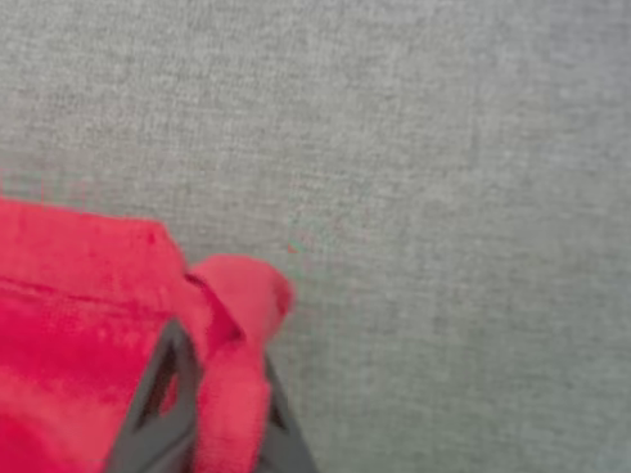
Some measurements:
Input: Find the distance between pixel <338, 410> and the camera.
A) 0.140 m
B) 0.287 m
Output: A)
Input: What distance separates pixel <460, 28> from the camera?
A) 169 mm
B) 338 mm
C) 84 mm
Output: A)
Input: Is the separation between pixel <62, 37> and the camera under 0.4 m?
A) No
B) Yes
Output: B)
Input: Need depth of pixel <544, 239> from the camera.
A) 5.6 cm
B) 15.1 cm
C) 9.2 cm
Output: B)
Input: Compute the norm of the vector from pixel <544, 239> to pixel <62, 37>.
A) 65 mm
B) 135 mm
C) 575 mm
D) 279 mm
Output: B)
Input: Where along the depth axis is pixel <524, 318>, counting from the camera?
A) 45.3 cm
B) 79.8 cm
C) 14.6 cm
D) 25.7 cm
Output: C)
